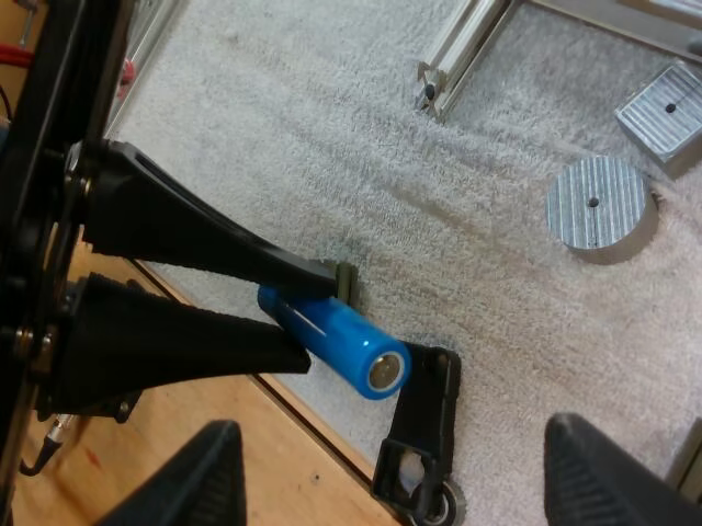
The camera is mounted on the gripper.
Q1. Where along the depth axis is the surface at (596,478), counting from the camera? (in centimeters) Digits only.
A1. 9.1

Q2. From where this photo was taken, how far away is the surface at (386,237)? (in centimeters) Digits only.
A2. 43.2

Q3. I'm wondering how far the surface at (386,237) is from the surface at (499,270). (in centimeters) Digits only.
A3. 8.3

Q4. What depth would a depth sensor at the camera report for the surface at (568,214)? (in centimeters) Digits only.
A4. 33.9

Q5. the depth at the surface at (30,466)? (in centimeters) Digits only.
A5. 57.2

